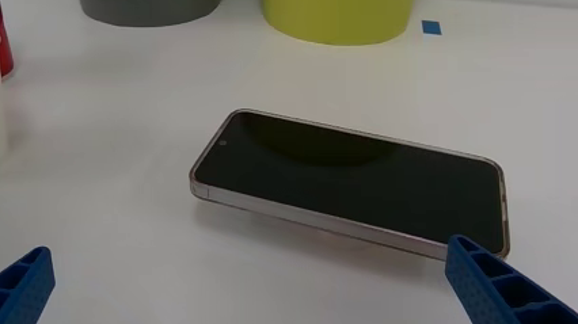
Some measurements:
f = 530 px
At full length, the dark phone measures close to 16.3 centimetres.
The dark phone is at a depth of 28.5 centimetres.
